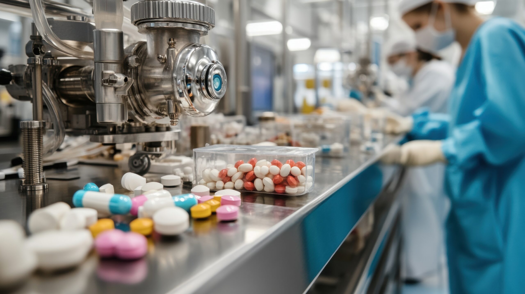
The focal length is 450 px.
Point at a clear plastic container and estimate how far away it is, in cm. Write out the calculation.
Pixel: (256, 168)
Edge pixels: (195, 165), (313, 171)
Size in pixels = sqrt((313 - 195)**2 + (171 - 165)**2) = 118 px
Real size ~ 11.5 cm
Depth = focal length * real size / size in pixels = 450 * 11.5 / 118 = 43.9 cm
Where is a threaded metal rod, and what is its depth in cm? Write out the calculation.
Pixel: (32, 155)
Edge pixels: (32, 120), (33, 190)
Size in pixels = sqrt((33 - 32)**2 + (190 - 120)**2) = 70 px
Real size ~ 6.7 cm
Depth = focal length * real size / size in pixels = 450 * 6.7 / 70 = 43.1 cm
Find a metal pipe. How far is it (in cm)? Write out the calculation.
Pixel: (37, 89)
Edge pixels: (37, 58), (37, 120)
Size in pixels = 120 - 58 = 62 px
Real size ~ 6.2 cm
Depth = focal length * real size / size in pixels = 450 * 6.2 / 62 = 45.0 cm
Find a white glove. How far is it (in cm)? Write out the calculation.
Pixel: (414, 153)
Edge pixels: (381, 157), (442, 151)
Size in pixels = sqrt((442 - 381)**2 + (157 - 151)**2) = 61 px
Real size ~ 13.3 cm
Depth = focal length * real size / size in pixels = 450 * 13.3 / 61 = 98.1 cm
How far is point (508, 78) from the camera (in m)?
0.78
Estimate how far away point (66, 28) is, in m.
0.45
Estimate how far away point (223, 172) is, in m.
0.44
